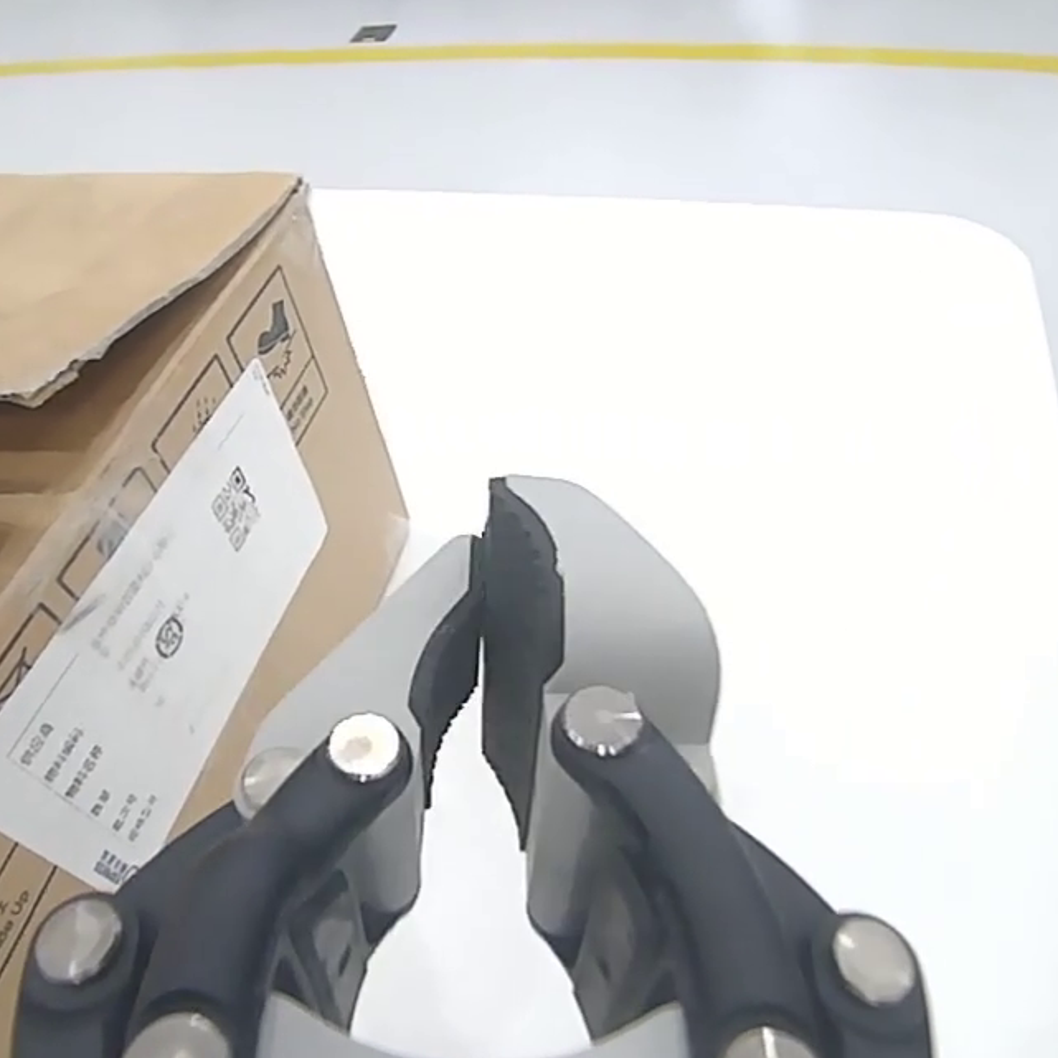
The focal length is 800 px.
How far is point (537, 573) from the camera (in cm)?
10.6
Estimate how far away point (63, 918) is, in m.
0.069
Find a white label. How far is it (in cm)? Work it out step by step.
Pixel: (142, 657)
Edge pixels: (30, 848), (304, 465)
Apparent size = sqrt((304 - 30)**2 + (848 - 465)**2) = 471 px
Actual size ~ 12.5 cm
Depth = focal length * actual size / apparent size = 800 * 12.5 / 471 = 21.2 cm
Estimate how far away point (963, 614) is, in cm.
29.3
